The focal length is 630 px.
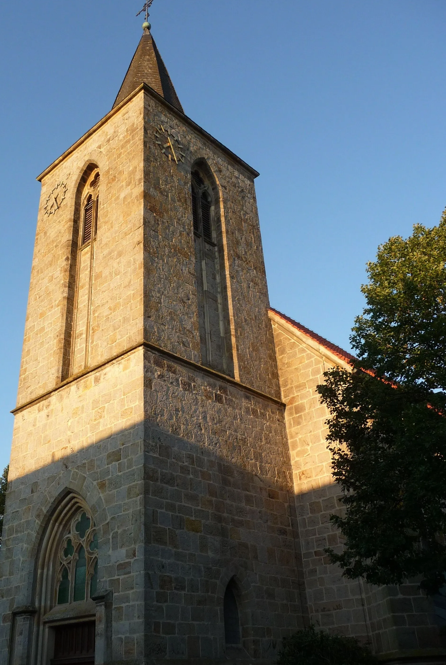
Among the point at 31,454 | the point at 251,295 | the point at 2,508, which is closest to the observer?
the point at 31,454

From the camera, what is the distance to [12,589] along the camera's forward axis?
40.1ft

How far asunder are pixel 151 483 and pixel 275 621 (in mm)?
3930

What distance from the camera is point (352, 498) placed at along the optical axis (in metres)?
10.4

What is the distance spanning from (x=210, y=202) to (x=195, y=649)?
1134cm

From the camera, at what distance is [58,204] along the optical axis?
17.5m

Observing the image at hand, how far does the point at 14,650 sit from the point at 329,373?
7658 mm

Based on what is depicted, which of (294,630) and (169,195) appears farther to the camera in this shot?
(169,195)

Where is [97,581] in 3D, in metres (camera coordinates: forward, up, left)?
(10.83, -4.30, 2.17)

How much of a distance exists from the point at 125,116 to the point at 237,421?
848 centimetres

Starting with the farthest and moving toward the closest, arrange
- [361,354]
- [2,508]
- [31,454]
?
[2,508] → [31,454] → [361,354]

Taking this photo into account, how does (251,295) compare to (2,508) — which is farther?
(2,508)

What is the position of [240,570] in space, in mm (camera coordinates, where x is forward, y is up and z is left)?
(11784, -4449, -331)

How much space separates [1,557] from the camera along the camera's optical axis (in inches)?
505

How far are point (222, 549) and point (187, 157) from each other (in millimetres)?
10095

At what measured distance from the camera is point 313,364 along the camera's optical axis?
594 inches

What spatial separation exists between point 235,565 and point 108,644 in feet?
9.37

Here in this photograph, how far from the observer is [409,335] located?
10652 millimetres

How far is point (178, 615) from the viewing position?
33.1ft

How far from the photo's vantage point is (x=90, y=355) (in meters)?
13.6

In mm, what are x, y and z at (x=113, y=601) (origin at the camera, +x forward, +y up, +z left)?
(10034, -4294, 1754)

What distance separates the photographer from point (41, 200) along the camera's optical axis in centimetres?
1842

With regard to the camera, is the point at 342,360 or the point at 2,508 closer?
the point at 342,360
